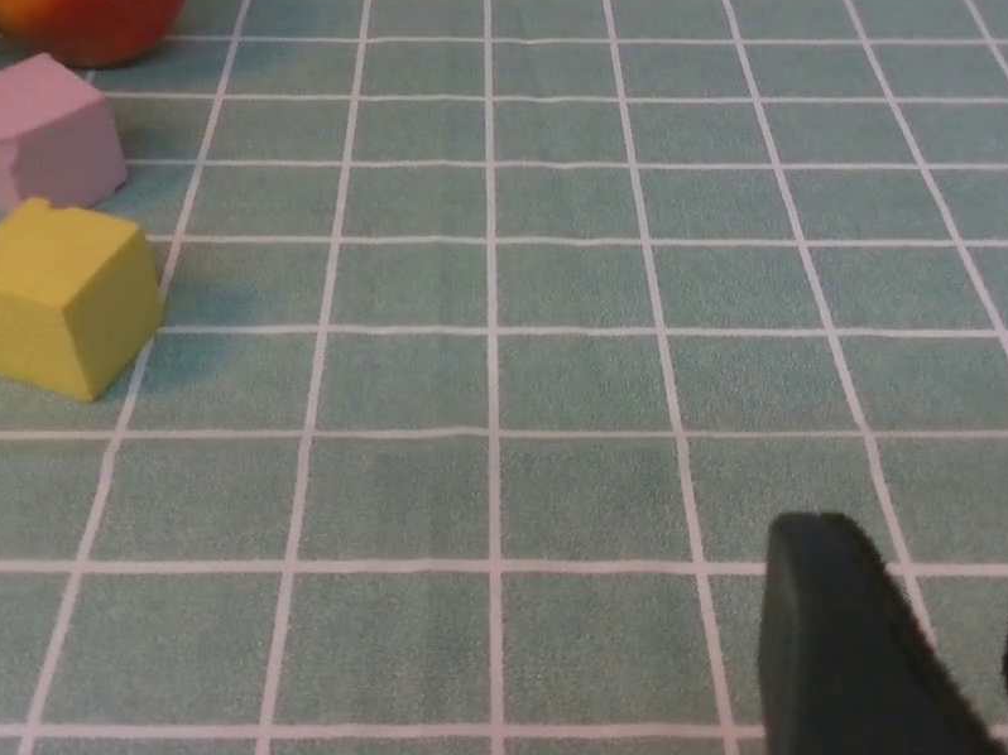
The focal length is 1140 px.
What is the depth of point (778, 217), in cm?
36.5
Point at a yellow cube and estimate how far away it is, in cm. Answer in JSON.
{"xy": [57, 296], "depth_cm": 28.7}
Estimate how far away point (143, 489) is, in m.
0.288
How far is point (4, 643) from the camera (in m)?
0.256
